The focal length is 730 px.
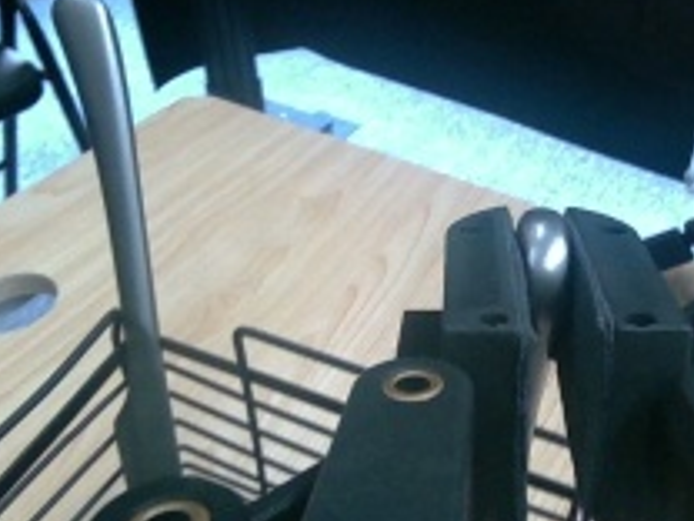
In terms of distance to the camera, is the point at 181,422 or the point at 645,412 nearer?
the point at 645,412

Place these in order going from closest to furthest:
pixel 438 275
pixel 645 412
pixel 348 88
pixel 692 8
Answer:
pixel 645 412 → pixel 438 275 → pixel 692 8 → pixel 348 88

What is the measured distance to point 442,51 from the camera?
4.682 feet

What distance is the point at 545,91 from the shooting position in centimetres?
132.9

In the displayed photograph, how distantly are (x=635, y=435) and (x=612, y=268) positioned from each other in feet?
0.069

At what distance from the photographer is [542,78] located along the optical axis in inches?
51.87

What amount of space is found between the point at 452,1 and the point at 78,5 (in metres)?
1.224

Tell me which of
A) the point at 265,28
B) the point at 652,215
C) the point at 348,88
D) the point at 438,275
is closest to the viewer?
the point at 438,275

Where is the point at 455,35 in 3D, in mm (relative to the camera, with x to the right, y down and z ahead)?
(213, -439, 1388)

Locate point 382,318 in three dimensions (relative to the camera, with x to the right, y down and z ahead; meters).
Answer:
(0.022, 0.034, 0.433)

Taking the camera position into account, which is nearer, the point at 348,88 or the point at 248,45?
the point at 248,45

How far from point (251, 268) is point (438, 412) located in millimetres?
410

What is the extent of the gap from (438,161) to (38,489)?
1.346m

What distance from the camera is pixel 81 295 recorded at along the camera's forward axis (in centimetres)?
46.1

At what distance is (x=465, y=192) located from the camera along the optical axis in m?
0.522

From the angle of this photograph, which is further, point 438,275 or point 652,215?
point 652,215

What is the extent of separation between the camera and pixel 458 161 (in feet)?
5.328

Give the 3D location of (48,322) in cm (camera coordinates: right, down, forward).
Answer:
(-16.6, 3.5, 44.5)

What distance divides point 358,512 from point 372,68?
157.8 cm

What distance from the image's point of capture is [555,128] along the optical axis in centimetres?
136.3

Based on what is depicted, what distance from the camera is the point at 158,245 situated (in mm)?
494

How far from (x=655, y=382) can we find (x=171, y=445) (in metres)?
0.210

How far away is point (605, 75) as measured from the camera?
4.034ft
